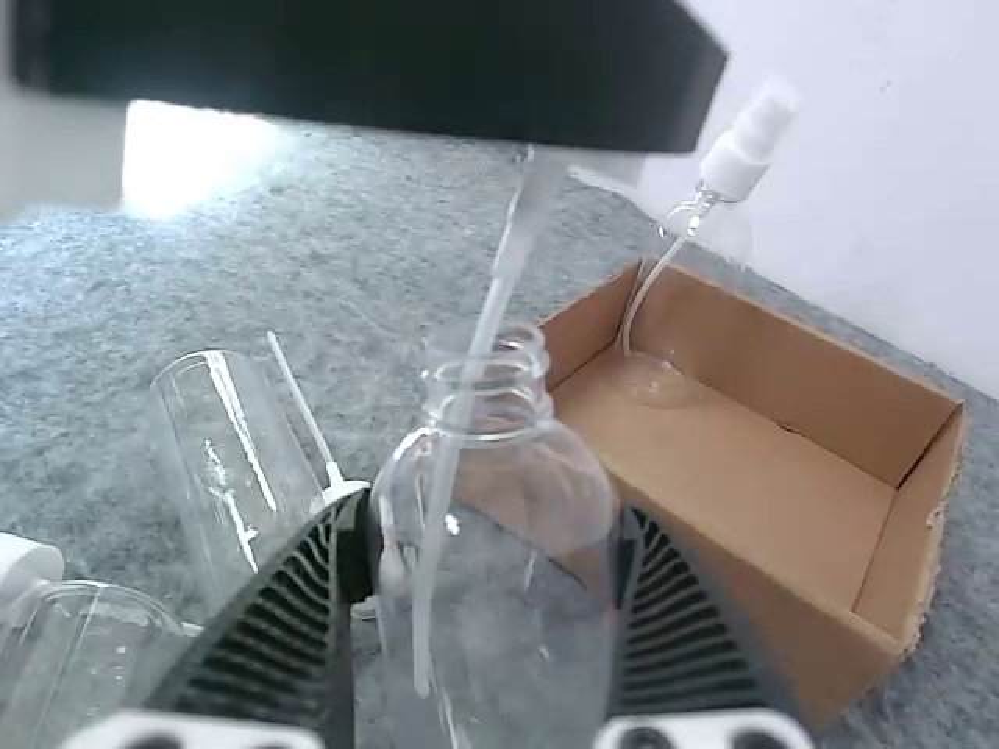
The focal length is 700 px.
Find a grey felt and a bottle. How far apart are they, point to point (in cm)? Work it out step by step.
Grey felt: pixel (359, 241), depth ≈ 41.8 cm
Bottle: pixel (522, 615), depth ≈ 11.8 cm
Offset across the image ≈ 15.2 cm
Depth offset = 41.8 - 11.8 = 30.0 cm
Total distance = √(offset across the image² + depth offset²) = √(15.2² + 30.0²) = 33.6 cm
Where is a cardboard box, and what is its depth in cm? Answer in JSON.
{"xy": [803, 472], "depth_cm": 33.7}
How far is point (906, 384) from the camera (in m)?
0.32
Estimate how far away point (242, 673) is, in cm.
8.4
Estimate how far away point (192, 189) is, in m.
0.43
